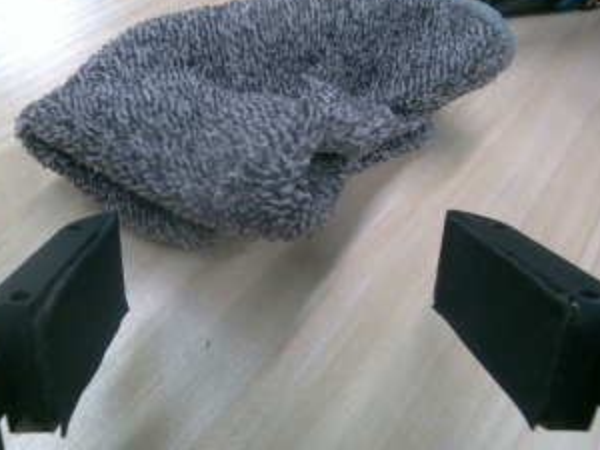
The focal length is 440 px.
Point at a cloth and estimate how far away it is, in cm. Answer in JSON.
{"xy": [265, 99], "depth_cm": 11.1}
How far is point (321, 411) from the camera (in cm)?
12.3
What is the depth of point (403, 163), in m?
0.17
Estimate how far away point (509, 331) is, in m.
0.07
